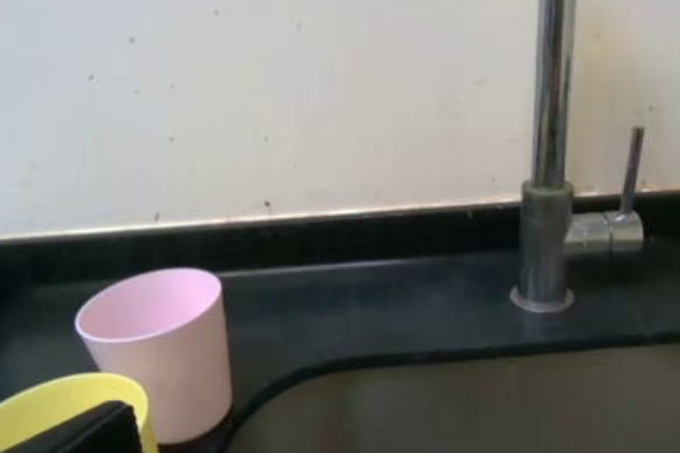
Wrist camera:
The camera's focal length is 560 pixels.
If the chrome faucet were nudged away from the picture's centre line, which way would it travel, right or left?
right
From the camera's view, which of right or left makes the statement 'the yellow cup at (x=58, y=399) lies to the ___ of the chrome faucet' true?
left
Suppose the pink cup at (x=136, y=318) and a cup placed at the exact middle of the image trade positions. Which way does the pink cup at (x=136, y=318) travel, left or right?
right
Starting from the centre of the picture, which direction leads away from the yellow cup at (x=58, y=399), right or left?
right
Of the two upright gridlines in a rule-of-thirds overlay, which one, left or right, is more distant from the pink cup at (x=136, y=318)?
right
